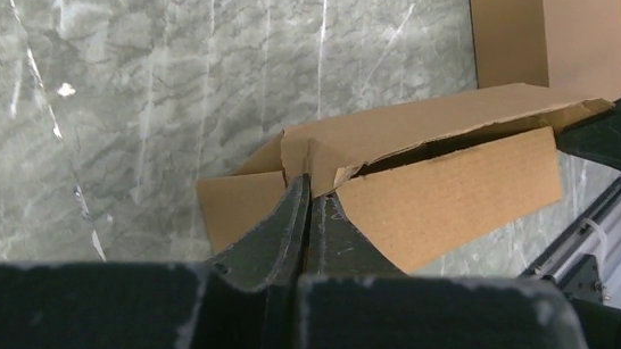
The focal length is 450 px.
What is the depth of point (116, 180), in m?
0.208
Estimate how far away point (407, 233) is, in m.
0.183
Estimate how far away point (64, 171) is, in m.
0.195
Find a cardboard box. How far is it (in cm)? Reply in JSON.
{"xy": [431, 173], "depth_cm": 19.0}
